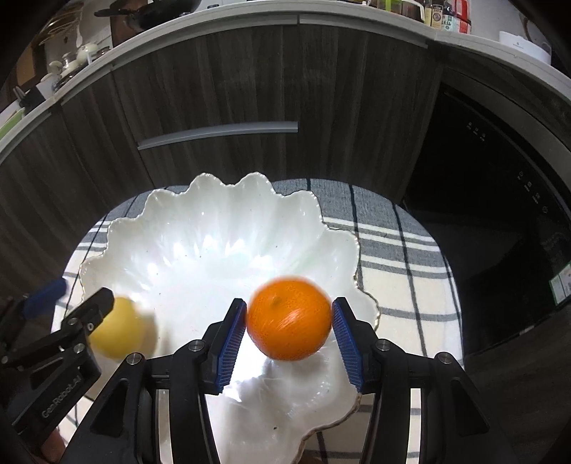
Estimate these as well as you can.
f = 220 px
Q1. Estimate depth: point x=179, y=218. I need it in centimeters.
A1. 23.2 centimeters

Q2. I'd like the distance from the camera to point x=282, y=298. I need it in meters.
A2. 0.110 meters

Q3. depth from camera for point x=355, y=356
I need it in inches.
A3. 3.0 inches

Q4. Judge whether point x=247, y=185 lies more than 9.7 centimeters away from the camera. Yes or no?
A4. yes

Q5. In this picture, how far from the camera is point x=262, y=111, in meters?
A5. 0.553 meters

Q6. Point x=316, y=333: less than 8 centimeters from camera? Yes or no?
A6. no

